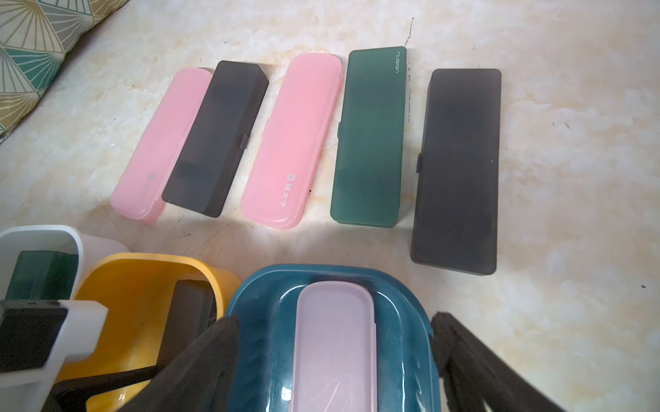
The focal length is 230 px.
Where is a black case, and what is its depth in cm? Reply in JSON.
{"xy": [198, 185], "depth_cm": 29.1}
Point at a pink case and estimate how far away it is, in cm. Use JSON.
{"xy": [280, 179], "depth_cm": 27.6}
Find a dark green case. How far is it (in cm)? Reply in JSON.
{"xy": [367, 170], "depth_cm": 25.1}
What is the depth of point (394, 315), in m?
0.226
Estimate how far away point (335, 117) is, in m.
0.302
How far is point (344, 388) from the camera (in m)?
0.202
